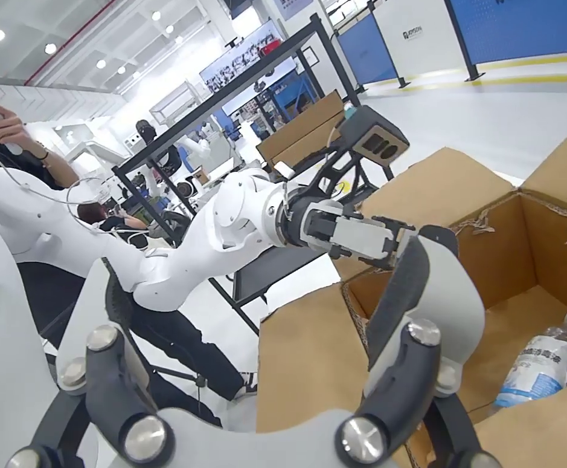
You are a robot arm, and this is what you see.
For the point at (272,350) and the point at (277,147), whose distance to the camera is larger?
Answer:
The point at (277,147)
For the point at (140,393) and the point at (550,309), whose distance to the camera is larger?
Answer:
The point at (550,309)
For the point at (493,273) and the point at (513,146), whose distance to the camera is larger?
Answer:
The point at (513,146)
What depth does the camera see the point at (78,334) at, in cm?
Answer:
8.0 cm
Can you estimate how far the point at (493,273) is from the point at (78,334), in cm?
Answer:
44.5 cm
